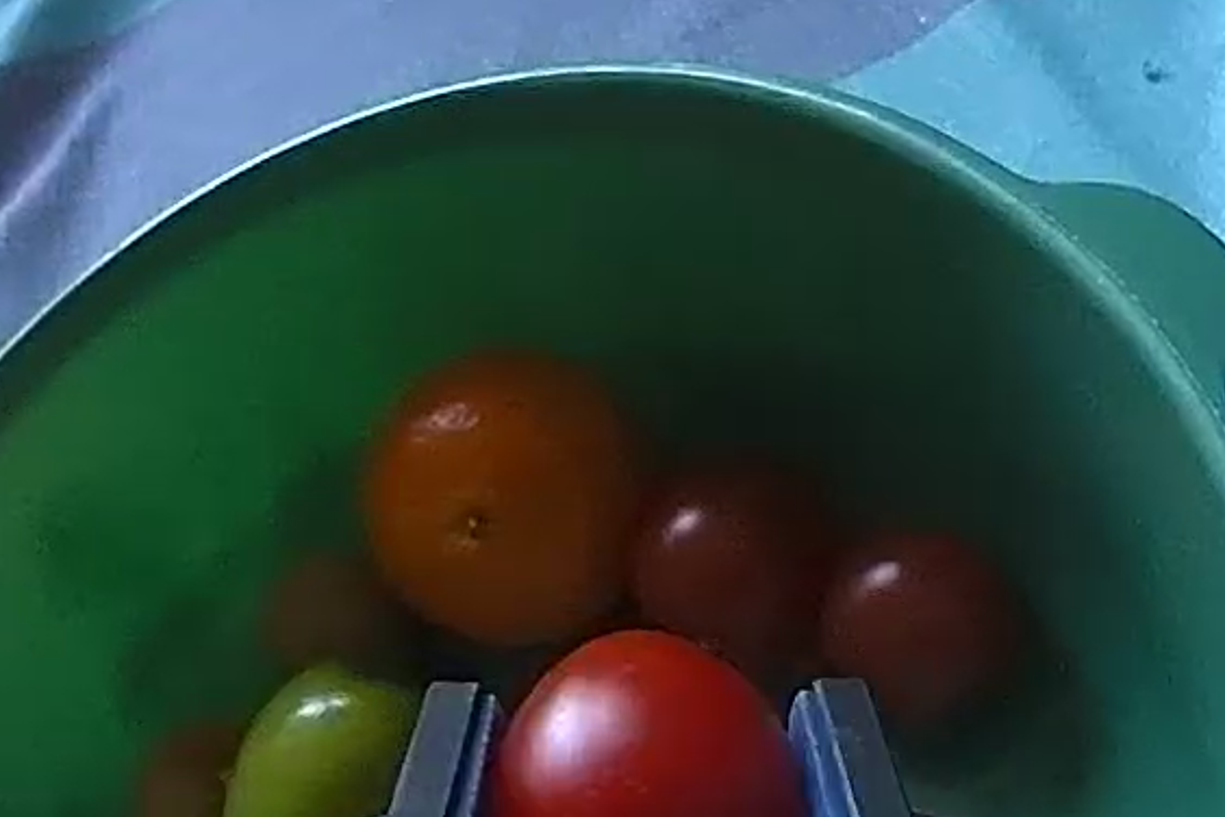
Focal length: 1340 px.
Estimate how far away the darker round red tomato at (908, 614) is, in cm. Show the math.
Real span ≈ 2.6 cm
Edges: (844, 561), (995, 685)
Apparent span = √((995 − 844)² + (685 − 561)²) = 195 px
Depth = focal length × real span ÷ apparent span = 1340 × 2.6 ÷ 195 = 17.9 cm
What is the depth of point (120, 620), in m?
0.212
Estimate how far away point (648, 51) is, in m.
0.276
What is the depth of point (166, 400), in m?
0.201
